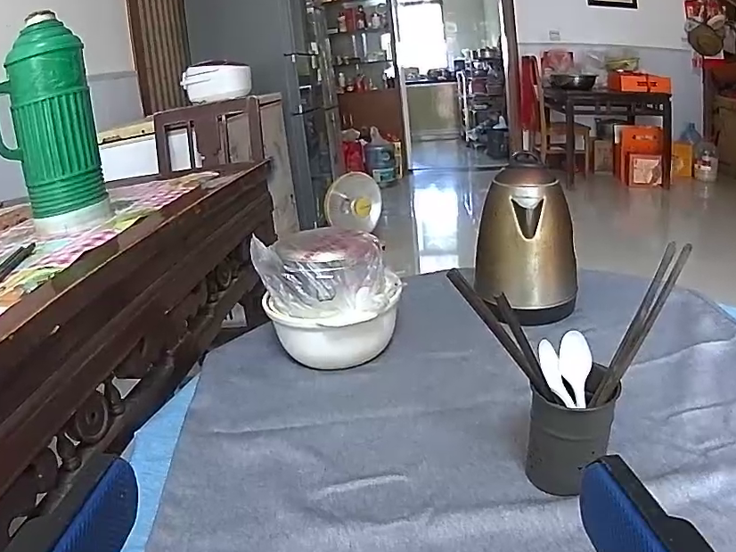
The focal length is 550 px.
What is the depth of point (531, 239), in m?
0.703
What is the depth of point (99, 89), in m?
2.052
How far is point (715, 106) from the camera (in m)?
3.964
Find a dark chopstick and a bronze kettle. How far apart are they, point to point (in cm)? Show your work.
Dark chopstick: pixel (21, 254), depth: about 62.8 cm
Bronze kettle: pixel (526, 262), depth: about 71.6 cm
Offset in the image plane: about 67.4 cm
Depth offset = 71.6 - 62.8 = 8.8 cm
Distance = sqrt(offset in the image plane^2 + depth offset^2) = sqrt(67.4^2 + 8.8^2) = 68.0 cm
